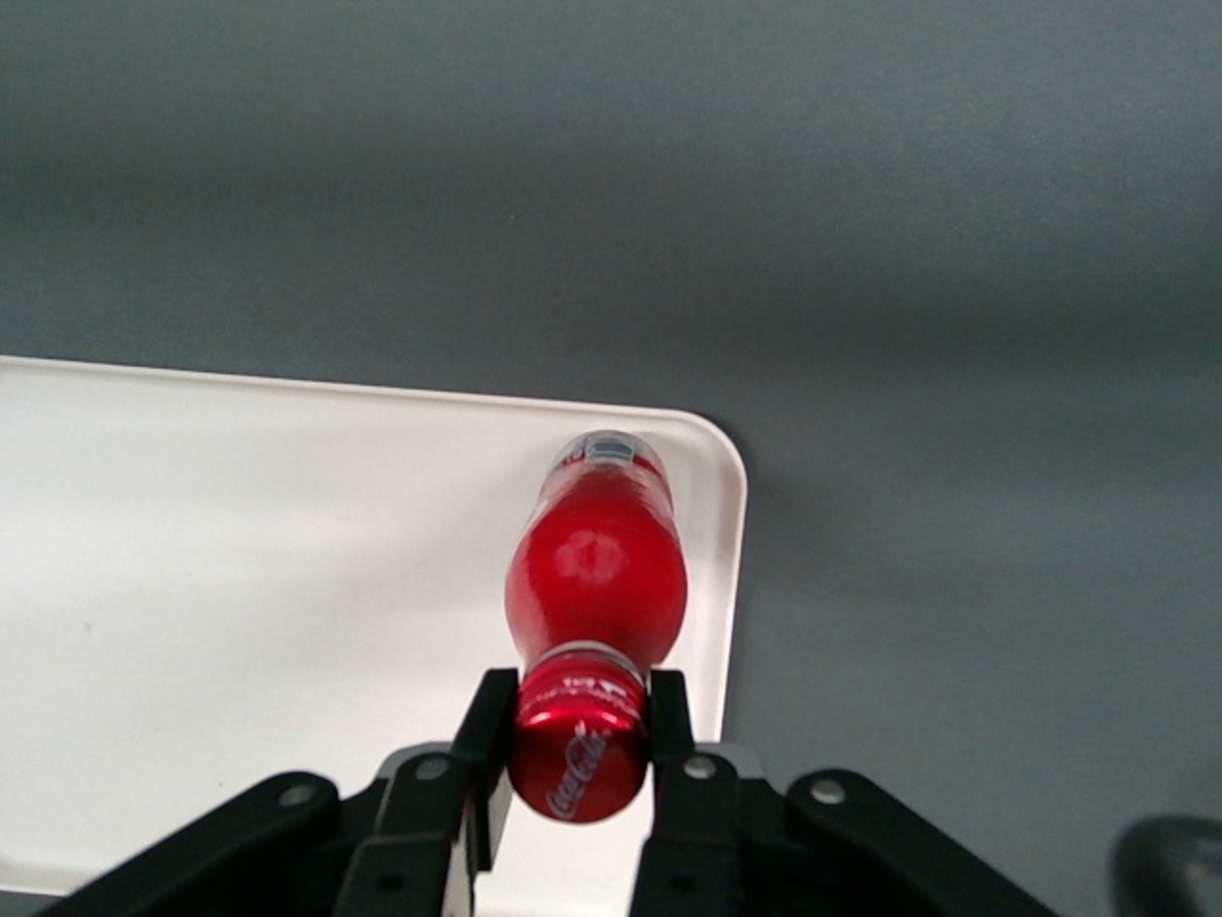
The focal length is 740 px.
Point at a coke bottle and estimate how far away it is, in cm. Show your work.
Pixel: (596, 575)
Edges: (508, 627), (680, 627)
Size in pixels = 680 - 508 = 172 px
True size ≈ 4.4 cm
Depth = focal length × true size / size in pixels = 740 × 4.4 / 172 = 18.9 cm
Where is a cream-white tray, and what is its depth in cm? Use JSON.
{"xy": [251, 575], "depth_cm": 34.4}
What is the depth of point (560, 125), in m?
0.309
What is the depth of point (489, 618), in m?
0.343
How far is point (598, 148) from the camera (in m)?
0.310
